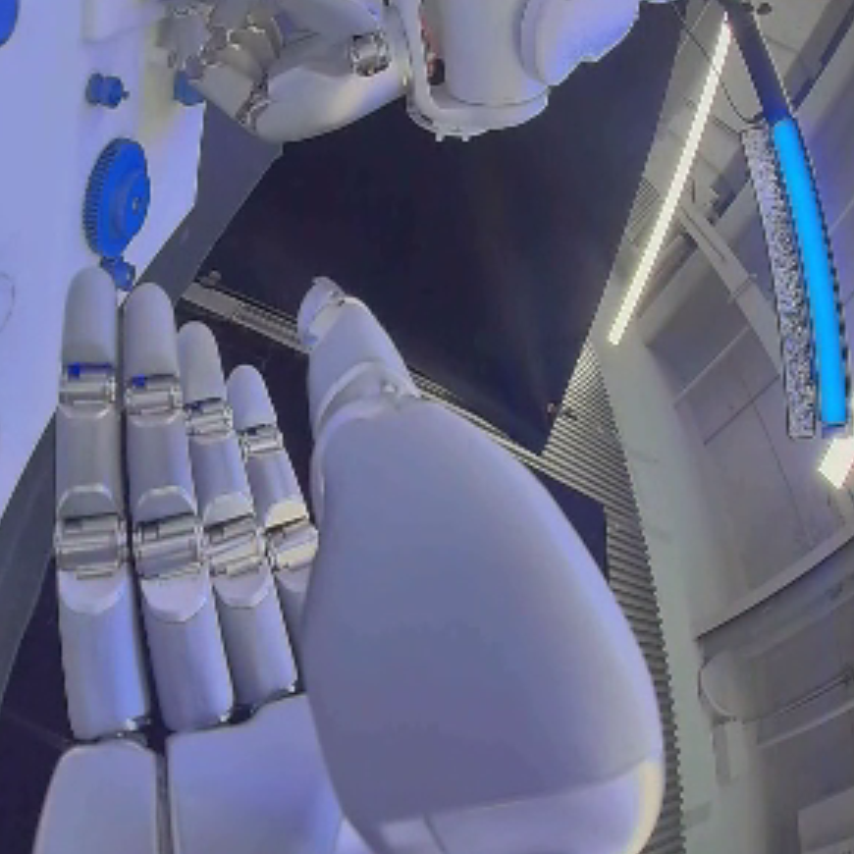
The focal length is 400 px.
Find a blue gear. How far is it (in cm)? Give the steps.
Location: (119, 192)
Endpoints: (116, 139), (116, 257)
Size in pixels = 257 - 139 = 118 px
Actual size ≈ 6.1 cm
Distance = focal length × actual size / size in pixels = 400 × 6.1 / 118 = 20.7 cm
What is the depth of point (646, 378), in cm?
228.1
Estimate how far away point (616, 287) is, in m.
2.55
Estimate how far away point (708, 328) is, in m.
2.29
